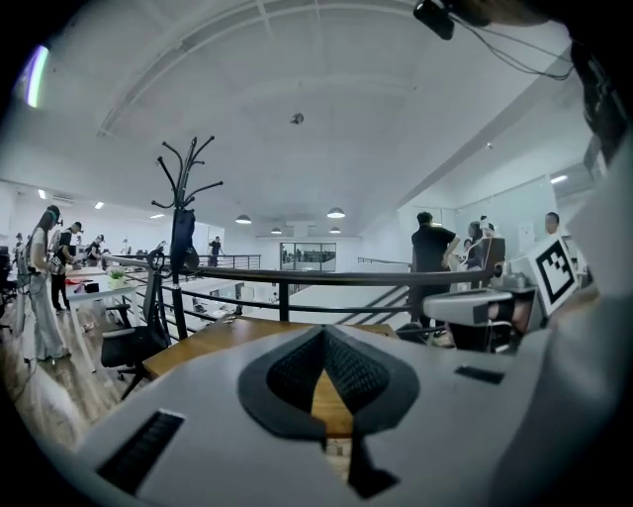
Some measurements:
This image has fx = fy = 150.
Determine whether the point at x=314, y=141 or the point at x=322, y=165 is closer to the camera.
The point at x=314, y=141, it seems.
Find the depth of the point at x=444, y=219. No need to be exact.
The camera is 3.2m from the point at x=444, y=219.
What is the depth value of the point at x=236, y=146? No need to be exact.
It's 2.7m away.
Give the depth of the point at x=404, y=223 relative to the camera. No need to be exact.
That's 3.3m.
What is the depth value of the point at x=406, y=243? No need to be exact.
It's roughly 3.2m from the lens.
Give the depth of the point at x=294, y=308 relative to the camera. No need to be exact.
Roughly 0.9m.
